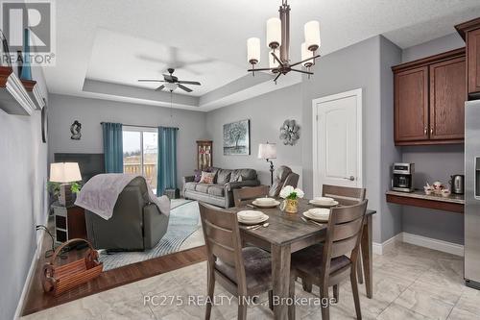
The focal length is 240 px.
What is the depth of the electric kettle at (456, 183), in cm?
278.1
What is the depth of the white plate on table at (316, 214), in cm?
185.1
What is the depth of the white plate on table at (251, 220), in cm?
178.3
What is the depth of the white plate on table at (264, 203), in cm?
229.6
